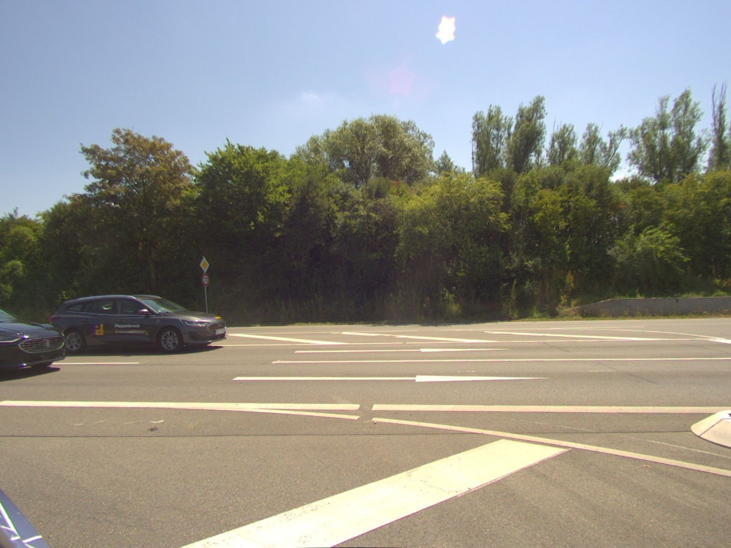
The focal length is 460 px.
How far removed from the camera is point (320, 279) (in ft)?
81.1

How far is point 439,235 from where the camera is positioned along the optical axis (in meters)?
21.9

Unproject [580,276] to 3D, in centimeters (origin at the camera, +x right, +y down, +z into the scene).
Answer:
(1111, 11, 2373)

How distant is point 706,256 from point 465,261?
12.1 m

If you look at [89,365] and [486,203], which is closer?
[89,365]

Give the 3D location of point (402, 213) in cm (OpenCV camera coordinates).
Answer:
(180, -283, 2208)

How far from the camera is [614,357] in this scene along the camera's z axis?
864cm

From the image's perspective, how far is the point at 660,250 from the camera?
22.0 metres

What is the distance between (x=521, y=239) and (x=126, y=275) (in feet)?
78.8

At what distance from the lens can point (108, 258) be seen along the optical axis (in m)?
28.3

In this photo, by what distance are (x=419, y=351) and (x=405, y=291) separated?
1335cm

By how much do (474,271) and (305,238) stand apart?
9050 mm

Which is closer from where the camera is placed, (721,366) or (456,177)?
(721,366)

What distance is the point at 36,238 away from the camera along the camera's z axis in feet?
103

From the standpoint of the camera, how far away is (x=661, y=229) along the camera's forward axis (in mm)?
23425

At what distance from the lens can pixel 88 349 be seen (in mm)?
11511

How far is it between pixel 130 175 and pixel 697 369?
1067 inches

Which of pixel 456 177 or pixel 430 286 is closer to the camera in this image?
pixel 456 177

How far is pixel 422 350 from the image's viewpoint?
35.1ft

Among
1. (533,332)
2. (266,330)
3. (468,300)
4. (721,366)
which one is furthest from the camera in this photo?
(468,300)

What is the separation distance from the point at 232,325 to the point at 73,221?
938 cm

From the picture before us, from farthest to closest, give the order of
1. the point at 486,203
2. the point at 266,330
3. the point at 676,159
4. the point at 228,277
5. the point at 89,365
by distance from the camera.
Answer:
the point at 676,159 → the point at 228,277 → the point at 486,203 → the point at 266,330 → the point at 89,365

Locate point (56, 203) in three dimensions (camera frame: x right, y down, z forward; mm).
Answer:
(-18571, -4128, 27017)
